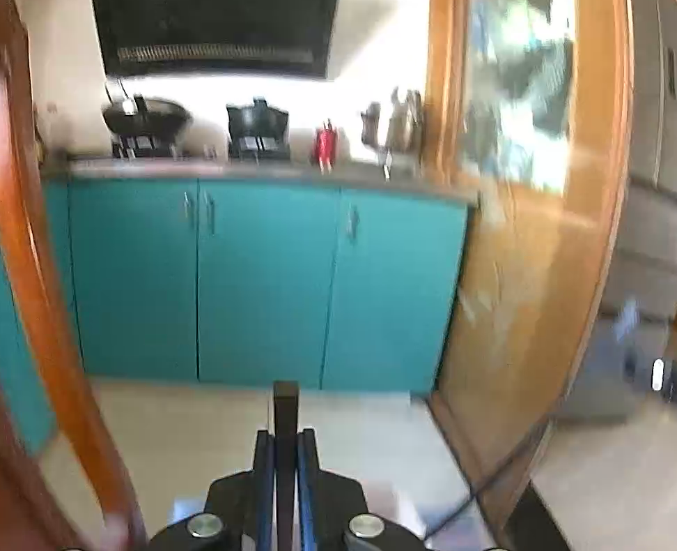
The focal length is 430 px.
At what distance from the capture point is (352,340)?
4.682 ft

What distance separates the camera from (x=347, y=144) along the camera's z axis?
172.0cm

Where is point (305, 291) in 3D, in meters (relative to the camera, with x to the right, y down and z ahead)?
(-0.104, 0.049, 1.343)

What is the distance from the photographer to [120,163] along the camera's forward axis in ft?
3.737

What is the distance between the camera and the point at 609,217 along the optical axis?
74.6cm

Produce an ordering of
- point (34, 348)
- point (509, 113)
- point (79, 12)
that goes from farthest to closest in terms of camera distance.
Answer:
point (79, 12) > point (509, 113) > point (34, 348)

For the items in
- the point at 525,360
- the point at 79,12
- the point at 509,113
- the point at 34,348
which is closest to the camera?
the point at 34,348

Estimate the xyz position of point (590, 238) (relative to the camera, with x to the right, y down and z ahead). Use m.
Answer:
(0.548, -0.097, 0.813)

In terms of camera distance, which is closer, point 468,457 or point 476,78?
point 468,457

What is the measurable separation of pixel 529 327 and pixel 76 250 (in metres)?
1.335

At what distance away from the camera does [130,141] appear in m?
1.270

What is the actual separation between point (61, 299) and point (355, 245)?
1.083m

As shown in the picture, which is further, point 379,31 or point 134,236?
point 379,31

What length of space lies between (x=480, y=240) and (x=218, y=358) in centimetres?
94.7

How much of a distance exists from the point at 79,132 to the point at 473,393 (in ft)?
5.915

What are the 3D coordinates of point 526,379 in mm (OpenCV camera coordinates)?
(491, 248, 1001)

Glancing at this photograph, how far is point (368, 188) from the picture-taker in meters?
1.279

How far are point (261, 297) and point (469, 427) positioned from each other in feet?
2.574

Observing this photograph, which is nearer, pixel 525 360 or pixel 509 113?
pixel 525 360

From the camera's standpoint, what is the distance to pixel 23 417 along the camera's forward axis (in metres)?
0.845

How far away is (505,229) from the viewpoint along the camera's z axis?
1196mm

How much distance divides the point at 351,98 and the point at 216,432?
1.372 metres

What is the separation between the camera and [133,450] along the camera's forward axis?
3.510 ft
